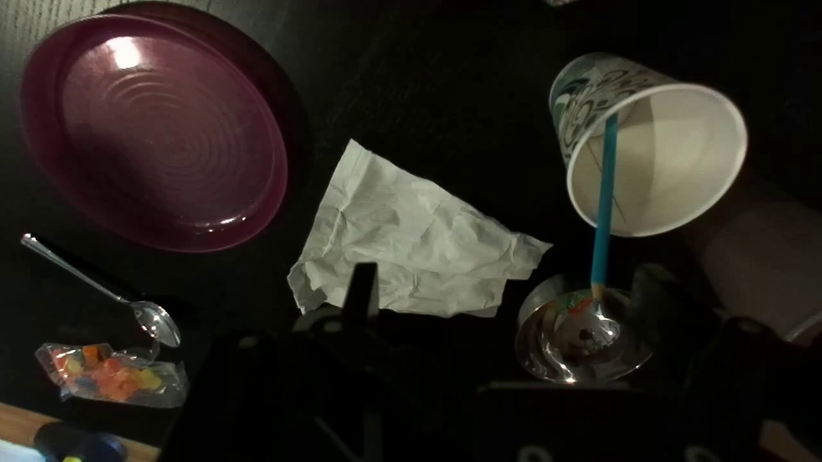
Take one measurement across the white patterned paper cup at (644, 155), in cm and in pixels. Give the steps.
Actual span ≈ 10.0 cm
Endpoints: (554, 124), (730, 184)
Apparent span = sqrt((730 - 554)^2 + (184 - 124)^2) = 186 px
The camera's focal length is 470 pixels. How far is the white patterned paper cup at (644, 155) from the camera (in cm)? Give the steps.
Depth = focal length * actual span / apparent span = 470 * 10.0 / 186 = 25.3 cm
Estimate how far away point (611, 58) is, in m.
0.295
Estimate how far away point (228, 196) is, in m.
0.389
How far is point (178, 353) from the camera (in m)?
0.510
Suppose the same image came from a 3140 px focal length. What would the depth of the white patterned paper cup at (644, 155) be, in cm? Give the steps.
Depth = focal length * actual span / apparent span = 3140 * 10.0 / 186 = 168.8 cm
